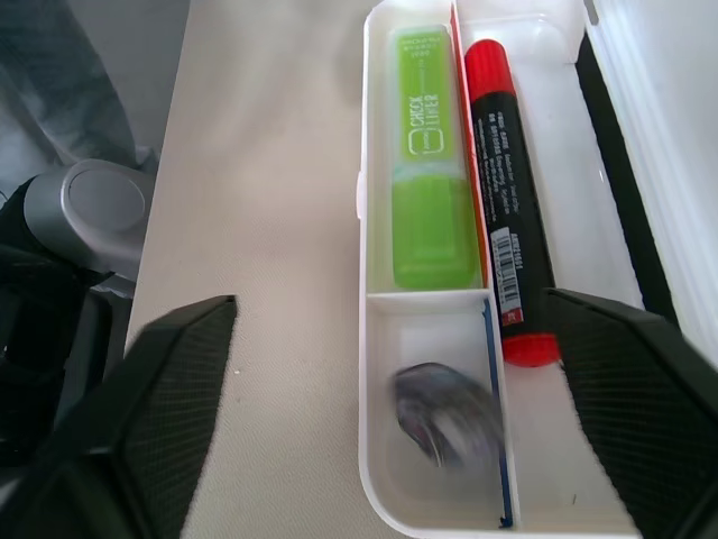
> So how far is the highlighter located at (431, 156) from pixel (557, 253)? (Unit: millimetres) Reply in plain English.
Taking depth into account, the highlighter located at (431, 156) and pixel (557, 253) are 56 millimetres apart.
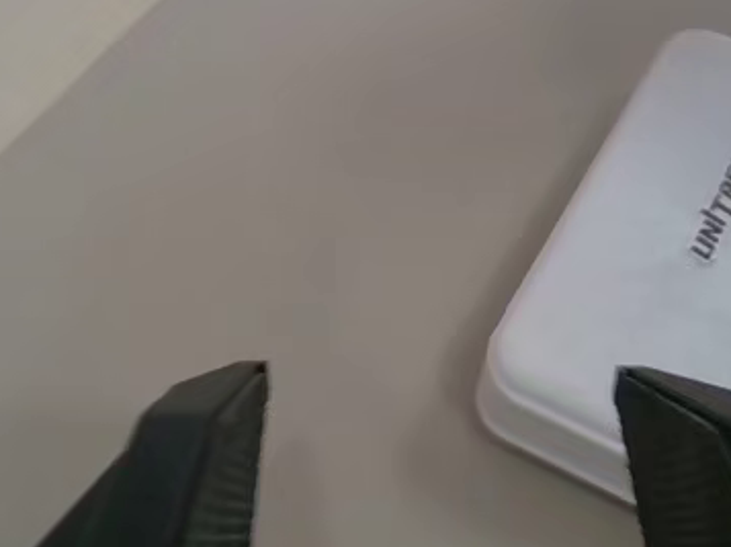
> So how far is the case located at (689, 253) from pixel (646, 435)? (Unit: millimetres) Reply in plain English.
Taking depth into account, the case located at (689, 253) and pixel (646, 435) are 107 millimetres apart.
